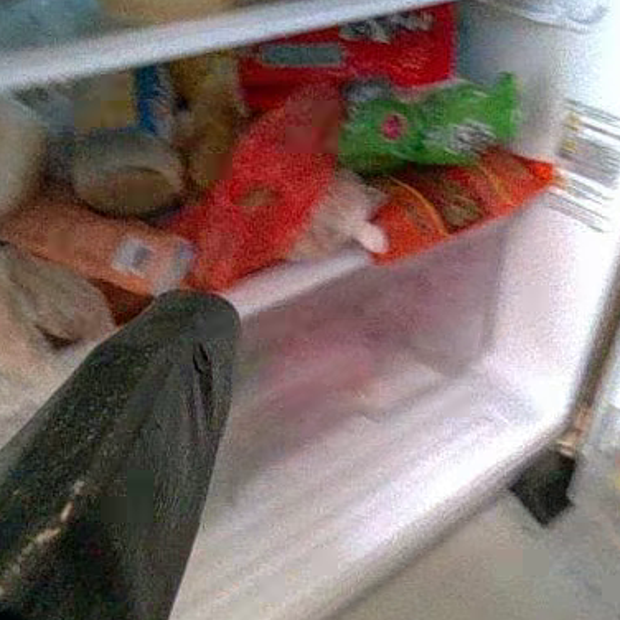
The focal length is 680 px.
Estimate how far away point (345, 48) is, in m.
0.54
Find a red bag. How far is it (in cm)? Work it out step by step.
Position in the image: (246, 223)
Edges: (232, 161), (308, 222)
Span in pixels = √((308 - 232)² + (222 - 161)²) = 97 px
Physical span ≈ 7.4 cm
Distance from the camera = focal length · physical span / span in pixels = 680 · 7.4 / 97 = 51.9 cm
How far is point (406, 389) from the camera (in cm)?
76.6
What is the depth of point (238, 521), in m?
0.70
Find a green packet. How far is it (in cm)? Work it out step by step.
Position in the image: (454, 121)
Edges: (423, 94), (434, 164)
Span in pixels = √((434 - 423)² + (164 - 94)²) = 71 px
Physical span ≈ 6.0 cm
Distance from the camera = focal length · physical span / span in pixels = 680 · 6.0 / 71 = 57.5 cm
